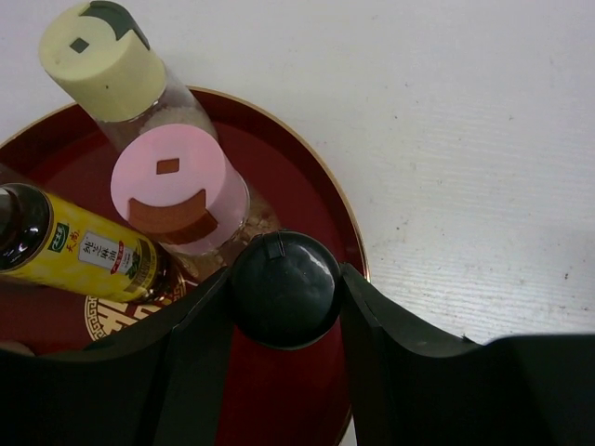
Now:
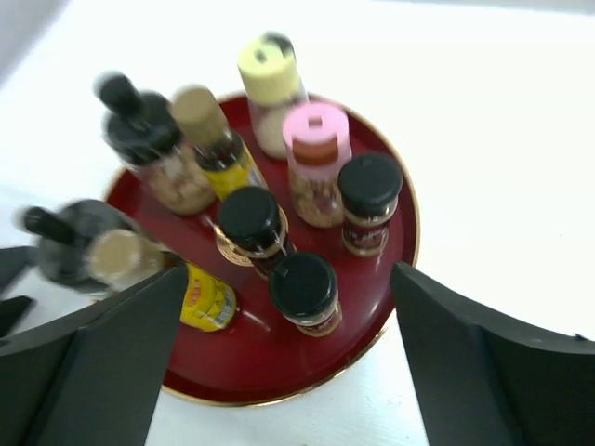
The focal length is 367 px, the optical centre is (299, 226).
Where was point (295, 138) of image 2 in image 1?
[133, 201]
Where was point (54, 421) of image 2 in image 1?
on the gripper
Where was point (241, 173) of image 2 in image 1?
[58, 259]
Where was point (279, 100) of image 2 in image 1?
[135, 111]
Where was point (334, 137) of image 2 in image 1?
[200, 195]
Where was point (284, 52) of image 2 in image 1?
[119, 32]
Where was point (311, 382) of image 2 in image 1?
out of view
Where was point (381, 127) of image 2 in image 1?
[311, 127]
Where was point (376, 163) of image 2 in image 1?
[278, 240]
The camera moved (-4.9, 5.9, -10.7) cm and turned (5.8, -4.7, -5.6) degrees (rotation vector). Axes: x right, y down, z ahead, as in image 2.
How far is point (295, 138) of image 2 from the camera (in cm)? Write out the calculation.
Same point in image 1: (133, 201)
Lens distortion: small
Without the rotation = (133, 201) rotated by (-5.8, 4.7, 5.6) degrees = (170, 224)
Parallax in x = 170 - 295 = -125 px
Pixels from centre = 170 - 299 = -129 px
Depth = (focal length * move right - pixels from centre * move ahead) / parallax = (367 * (-4.9) - (-129) * (-10.7)) / (-125) = (-1798.3 - 1380.3) / (-125) = -3178.6 / (-125) = 25.4 cm
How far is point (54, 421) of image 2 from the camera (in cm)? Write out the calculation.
Same point in image 1: it moves with the camera, so can't triangulate
Estimated depth ~ 7.2 cm
